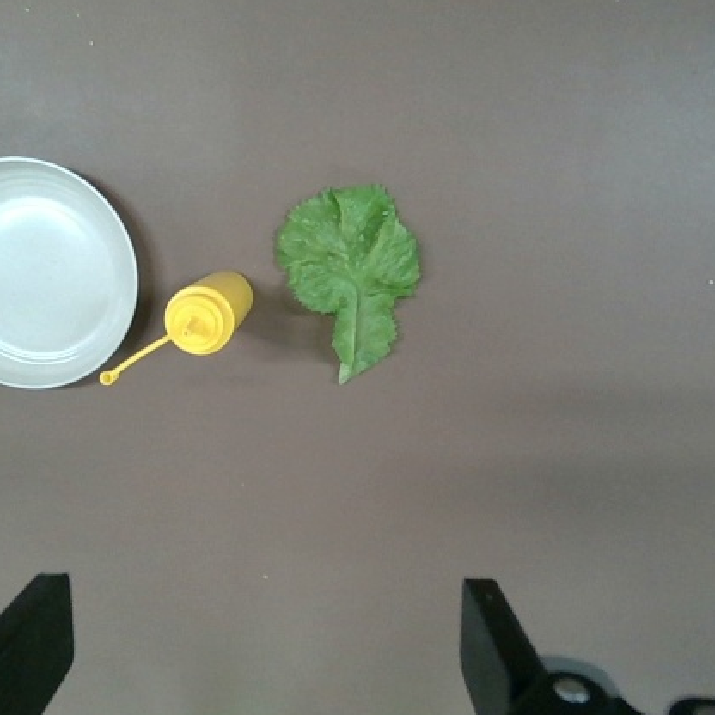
Is the gripper located right or left of the lettuce leaf in the camera view?
Left
Along the image's horizontal axis, which side of the jaws does the yellow squeeze bottle fall on?
Left
To reach the lettuce leaf, does the gripper need to move down or up in the image?
Up
